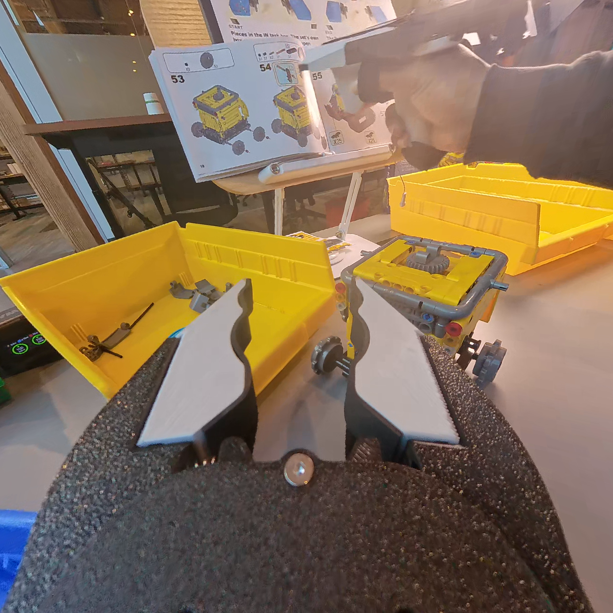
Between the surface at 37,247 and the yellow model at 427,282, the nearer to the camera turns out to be the yellow model at 427,282.
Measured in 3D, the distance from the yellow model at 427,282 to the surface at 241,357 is 129mm.
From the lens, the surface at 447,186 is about 569mm away.
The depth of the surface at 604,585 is 126mm.
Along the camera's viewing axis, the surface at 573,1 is 432mm out.
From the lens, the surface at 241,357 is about 87mm away.
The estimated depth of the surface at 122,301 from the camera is 364mm.
